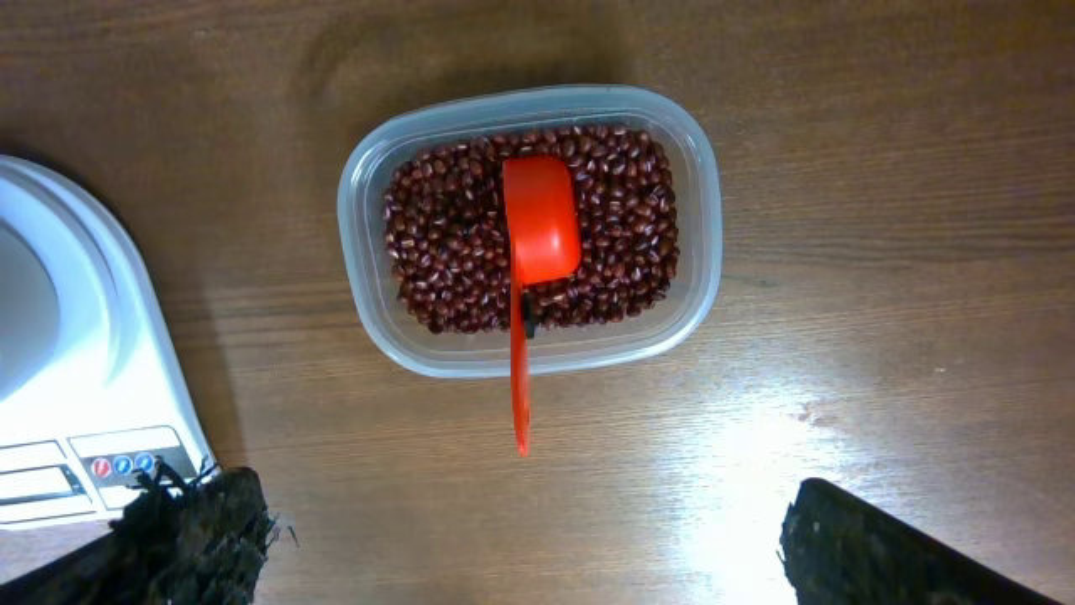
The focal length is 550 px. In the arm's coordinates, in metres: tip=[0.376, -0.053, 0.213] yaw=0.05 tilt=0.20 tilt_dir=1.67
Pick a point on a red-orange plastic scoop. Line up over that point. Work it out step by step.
Red-orange plastic scoop: at (540, 199)
Going straight down, the gripper lands at: (538, 296)
Error right in the image: about 0.000 m
Error up in the image: about 0.045 m
Image right, in the arm's axes = (cos(yaw), sin(yaw)) = (cos(0.05), sin(0.05)) = (0.999, 0.050)
Image up, in the arm's axes = (-sin(yaw), cos(yaw)) = (-0.050, 0.999)
Move = error right * image right + error up * image up = 0.000 * (0.999, 0.050) + 0.045 * (-0.050, 0.999) = (-0.002, 0.045) m
Target = tip + move = (0.376, -0.053) + (-0.002, 0.045) = (0.374, -0.008) m
Length of the move = sqrt((-0.002)^2 + 0.045^2) = 0.045 m
Lined up before the move (within 0.02 m)? 0.045 >= 0.02, so no
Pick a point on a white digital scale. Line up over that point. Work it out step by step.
White digital scale: at (98, 419)
Going straight down, the gripper lands at: (538, 296)
Error right in the image: about -0.256 m
Error up in the image: about -0.083 m
Image right, in the arm's axes = (cos(yaw), sin(yaw)) = (cos(0.05), sin(0.05)) = (0.999, 0.050)
Image up, in the arm's axes = (-sin(yaw), cos(yaw)) = (-0.050, 0.999)
Move = error right * image right + error up * image up = -0.256 * (0.999, 0.050) + (-0.083) * (-0.050, 0.999) = (-0.252, -0.096) m
Target = tip + move = (0.376, -0.053) + (-0.252, -0.096) = (0.124, -0.149) m
Length of the move = sqrt((-0.252)^2 + (-0.096)^2) = 0.270 m
Lined up before the move (within 0.02 m)? 0.270 >= 0.02, so no
